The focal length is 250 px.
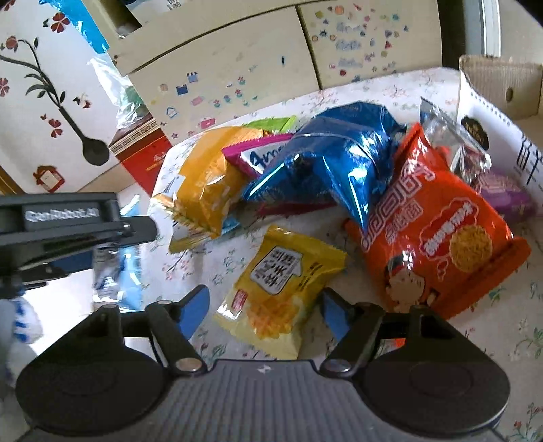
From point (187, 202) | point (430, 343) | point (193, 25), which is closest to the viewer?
point (430, 343)

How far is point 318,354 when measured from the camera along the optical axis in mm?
141

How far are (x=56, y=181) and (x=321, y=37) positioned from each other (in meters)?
1.22

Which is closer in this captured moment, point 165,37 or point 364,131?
point 364,131

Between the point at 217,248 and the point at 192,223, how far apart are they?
3.7 cm

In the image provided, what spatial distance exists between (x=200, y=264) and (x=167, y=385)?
171 millimetres

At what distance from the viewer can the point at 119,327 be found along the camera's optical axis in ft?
0.22

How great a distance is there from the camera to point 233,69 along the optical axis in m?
0.31

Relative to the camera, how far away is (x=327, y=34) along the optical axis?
279 millimetres

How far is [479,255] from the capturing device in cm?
8.2

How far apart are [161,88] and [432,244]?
1.273 feet

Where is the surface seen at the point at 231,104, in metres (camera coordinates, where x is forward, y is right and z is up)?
(0.357, -0.049, 0.200)

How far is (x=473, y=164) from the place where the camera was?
11.1cm

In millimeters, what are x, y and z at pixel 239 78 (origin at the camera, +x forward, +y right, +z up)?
(325, -35, 229)

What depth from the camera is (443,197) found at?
0.10 metres

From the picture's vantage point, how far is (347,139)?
133 mm

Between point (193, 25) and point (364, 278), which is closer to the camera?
point (364, 278)

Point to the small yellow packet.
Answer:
(282,292)
